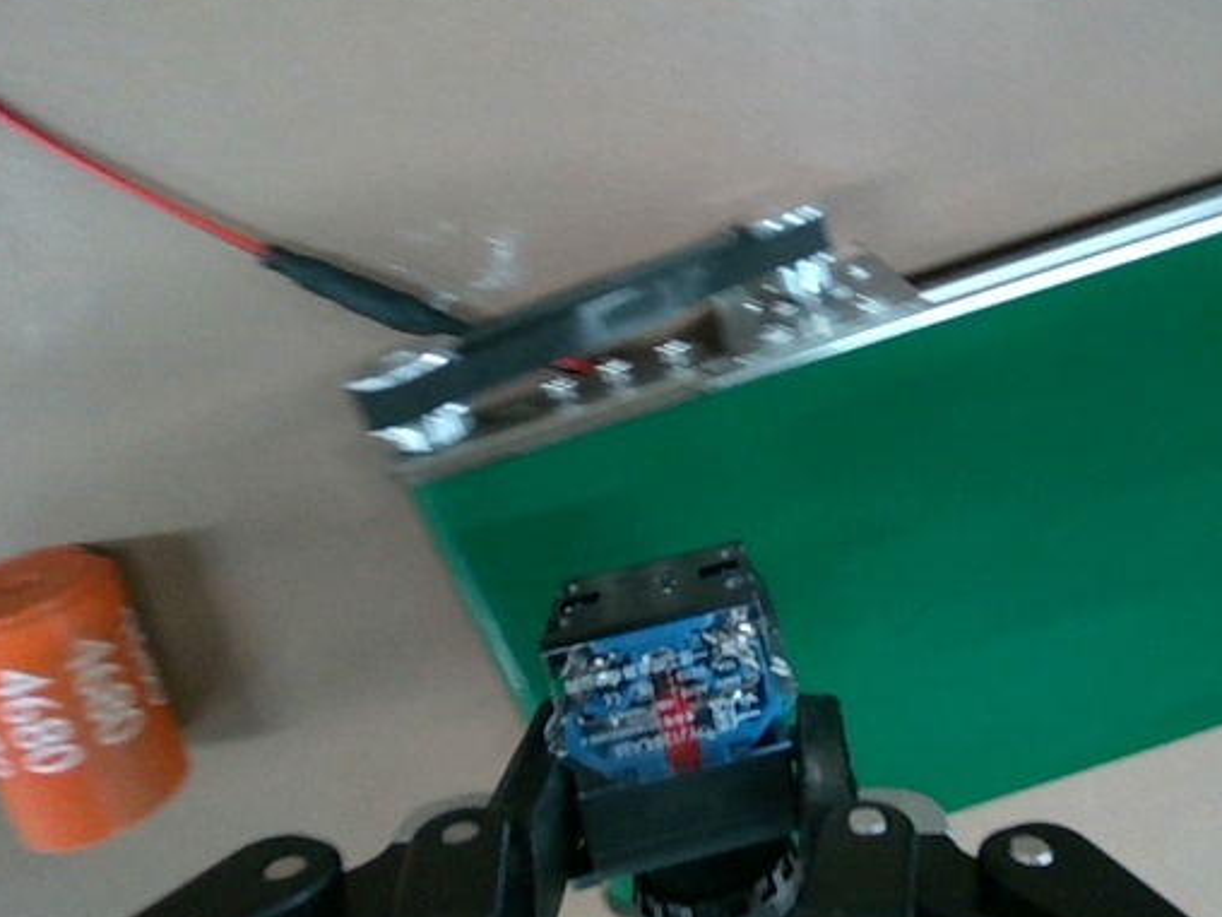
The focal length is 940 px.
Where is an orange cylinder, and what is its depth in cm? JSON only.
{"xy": [75, 735], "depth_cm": 26.8}
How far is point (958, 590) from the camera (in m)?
0.25
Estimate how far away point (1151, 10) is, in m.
0.27
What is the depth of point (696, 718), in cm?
13.9
